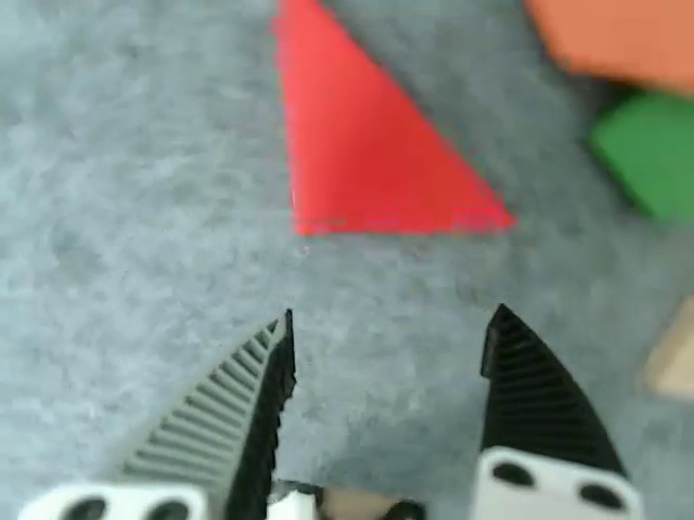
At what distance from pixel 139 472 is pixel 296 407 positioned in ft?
0.371

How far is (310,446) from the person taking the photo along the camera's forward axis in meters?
0.196

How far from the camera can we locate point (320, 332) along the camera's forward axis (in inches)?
6.87

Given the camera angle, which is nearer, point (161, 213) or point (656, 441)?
point (161, 213)

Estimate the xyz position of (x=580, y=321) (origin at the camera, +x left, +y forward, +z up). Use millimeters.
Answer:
(-84, 176, -22)

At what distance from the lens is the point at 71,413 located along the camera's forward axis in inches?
7.30

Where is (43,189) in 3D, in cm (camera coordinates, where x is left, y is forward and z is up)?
(9.2, 14.9, 2.2)

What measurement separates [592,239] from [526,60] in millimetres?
64

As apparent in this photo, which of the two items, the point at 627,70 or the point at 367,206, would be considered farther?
the point at 367,206

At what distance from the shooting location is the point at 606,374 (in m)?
0.186

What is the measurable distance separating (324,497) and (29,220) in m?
0.156

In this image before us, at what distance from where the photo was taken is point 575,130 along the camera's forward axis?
148 millimetres

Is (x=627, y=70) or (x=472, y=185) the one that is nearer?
(x=627, y=70)

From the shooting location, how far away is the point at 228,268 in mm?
163

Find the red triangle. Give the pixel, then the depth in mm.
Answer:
[369,164], 150 mm

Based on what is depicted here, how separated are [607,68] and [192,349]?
0.509ft

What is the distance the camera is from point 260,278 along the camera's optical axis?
0.542 ft

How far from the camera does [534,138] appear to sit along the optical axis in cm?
14.8
